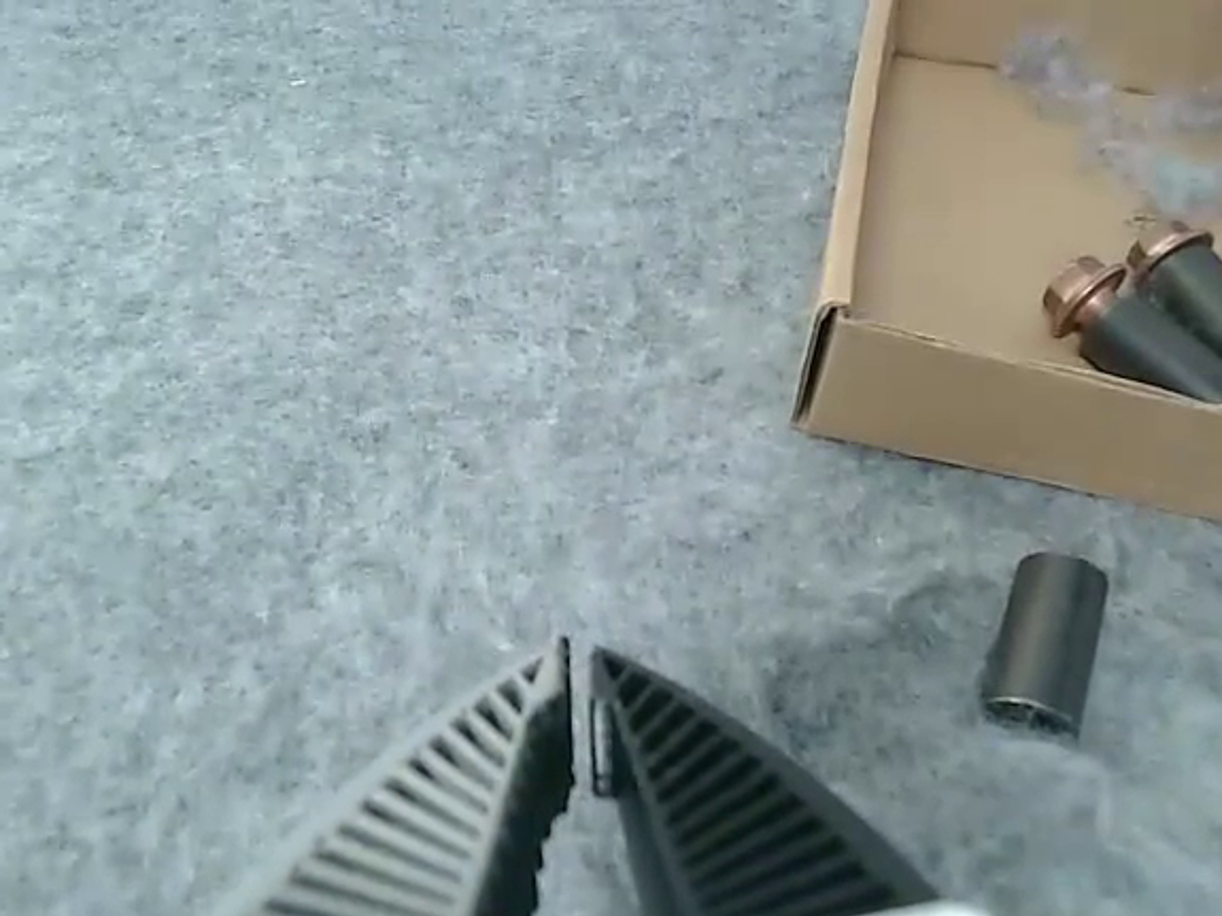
Prompt: Compute the depth of the grey bench at (321, 319) in camera coordinates. Report lengths in inches. Number only.
Response: 8.9

Prompt: Give me the range from the camera to the loose sleeve at (1042, 645). Report lengths in inches. Number only.
Response: 6.9

Prompt: How long is it, the loose sleeve at (1042, 645) (inches)? Number only.
Response: 1.3

